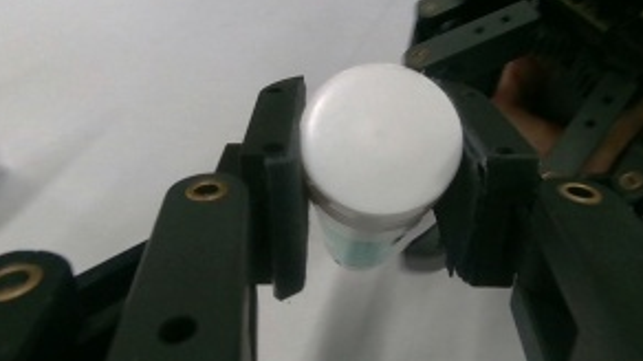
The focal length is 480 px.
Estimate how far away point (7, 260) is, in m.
0.06
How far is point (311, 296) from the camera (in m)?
0.21
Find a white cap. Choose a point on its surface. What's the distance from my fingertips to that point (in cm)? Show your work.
Where the fingertips would meet: at (356, 144), depth ≈ 10.8 cm
White cap: at (382, 126), depth ≈ 9.4 cm
Ahead = object depth - fingertip depth = 9.4 - 10.8 = -1.4 cm
Right of the fingertips ≈ 0.5 cm
Down from the fingertips ≈ -0.3 cm
Distance = √(ahead² + right² + down²) = √((-1.4)² + 0.5² + (-0.3)²) = 1.5 cm
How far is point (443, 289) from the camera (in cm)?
22.3
